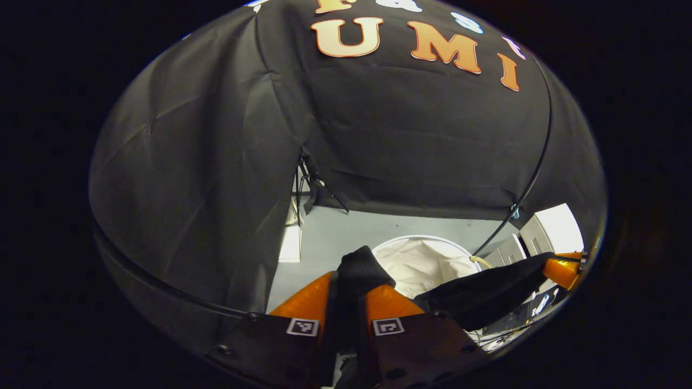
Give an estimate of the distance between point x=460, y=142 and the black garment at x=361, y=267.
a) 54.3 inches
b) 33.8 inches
b) 33.8 inches
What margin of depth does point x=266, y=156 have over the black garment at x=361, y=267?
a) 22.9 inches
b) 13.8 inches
a) 22.9 inches
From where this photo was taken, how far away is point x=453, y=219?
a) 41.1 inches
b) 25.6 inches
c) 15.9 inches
a) 41.1 inches
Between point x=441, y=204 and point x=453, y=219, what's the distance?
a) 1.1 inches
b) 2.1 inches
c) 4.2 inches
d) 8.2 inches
d) 8.2 inches
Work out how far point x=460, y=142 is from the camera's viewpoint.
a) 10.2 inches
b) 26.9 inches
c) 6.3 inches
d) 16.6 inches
b) 26.9 inches
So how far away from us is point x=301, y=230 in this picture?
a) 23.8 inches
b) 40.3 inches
b) 40.3 inches
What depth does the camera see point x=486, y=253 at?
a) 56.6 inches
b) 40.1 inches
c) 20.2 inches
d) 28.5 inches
d) 28.5 inches
